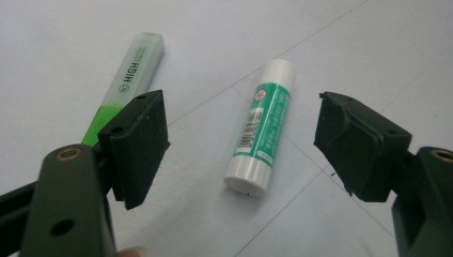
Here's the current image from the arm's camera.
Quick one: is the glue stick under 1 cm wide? No
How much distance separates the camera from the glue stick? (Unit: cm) 13.8 cm
